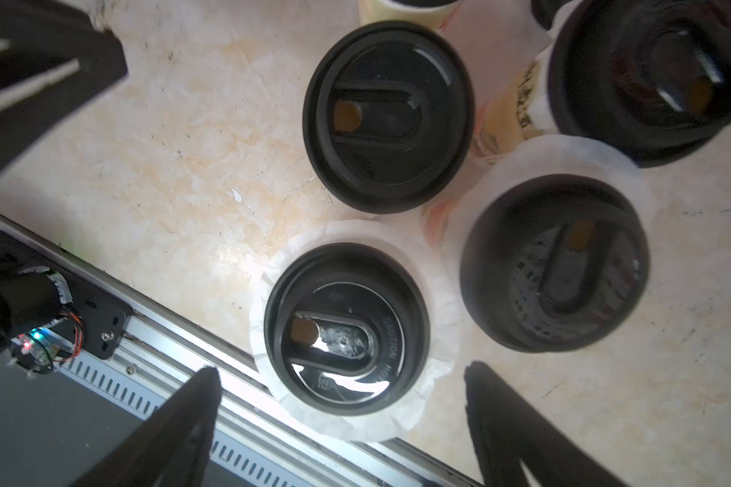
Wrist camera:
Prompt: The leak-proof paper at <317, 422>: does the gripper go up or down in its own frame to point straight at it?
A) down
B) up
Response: A

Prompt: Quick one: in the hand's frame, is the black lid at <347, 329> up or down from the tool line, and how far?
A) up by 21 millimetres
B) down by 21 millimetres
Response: B

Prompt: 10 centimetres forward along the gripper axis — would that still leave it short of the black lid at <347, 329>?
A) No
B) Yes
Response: A

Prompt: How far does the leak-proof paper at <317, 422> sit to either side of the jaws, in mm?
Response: left by 14 millimetres

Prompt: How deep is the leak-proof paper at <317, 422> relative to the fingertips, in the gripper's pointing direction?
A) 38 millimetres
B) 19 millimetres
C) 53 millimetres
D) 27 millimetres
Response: A

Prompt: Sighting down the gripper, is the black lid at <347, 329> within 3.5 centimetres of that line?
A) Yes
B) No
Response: A

